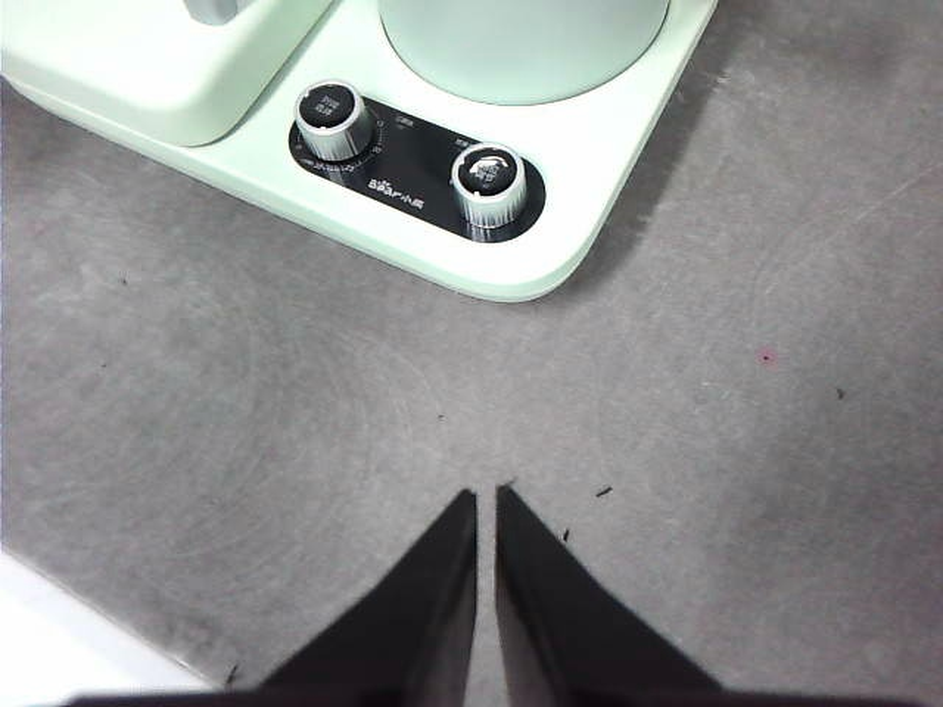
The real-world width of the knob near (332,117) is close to 1.3 inches.
